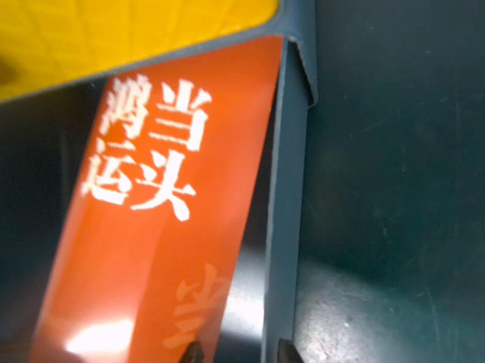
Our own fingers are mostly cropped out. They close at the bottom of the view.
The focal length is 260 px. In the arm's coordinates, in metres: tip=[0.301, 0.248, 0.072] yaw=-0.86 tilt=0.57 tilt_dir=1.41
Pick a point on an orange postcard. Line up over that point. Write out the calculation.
Orange postcard: pixel (145, 230)
Where the gripper would land: (272, 301)
Offset right in the picture: about -0.025 m
Offset up in the picture: about 0.044 m
Picture right, in the arm's axes = (cos(yaw), sin(yaw)) = (cos(-0.86), sin(-0.86)) = (0.652, -0.758)
Picture up, in the arm's axes = (-sin(yaw), cos(yaw)) = (0.758, 0.652)
Move = offset right * picture right + offset up * picture up = -0.025 * (0.652, -0.758) + 0.044 * (0.758, 0.652) = (0.017, 0.048) m
Goal = tip + move = (0.301, 0.248) + (0.017, 0.048) = (0.318, 0.296) m
Distance to move = sqrt(0.017^2 + 0.048^2) = 0.051 m
Lined up before moving (within 0.02 m)? 0.051 >= 0.02, so no
